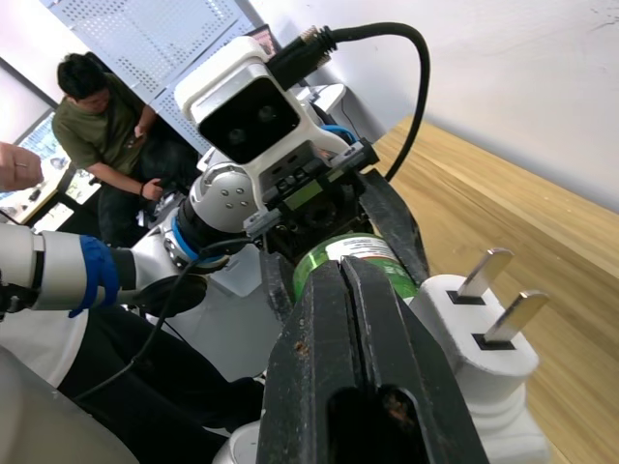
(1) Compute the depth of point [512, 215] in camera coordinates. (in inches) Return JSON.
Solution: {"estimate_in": 16.9}
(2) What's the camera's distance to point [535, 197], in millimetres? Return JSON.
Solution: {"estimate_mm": 425}
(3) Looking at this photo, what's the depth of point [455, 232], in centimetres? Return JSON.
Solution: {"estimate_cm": 45.9}
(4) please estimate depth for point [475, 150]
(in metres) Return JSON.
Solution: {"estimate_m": 0.530}
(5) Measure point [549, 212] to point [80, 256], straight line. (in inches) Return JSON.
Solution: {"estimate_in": 18.0}
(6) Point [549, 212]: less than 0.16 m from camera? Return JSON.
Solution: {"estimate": false}
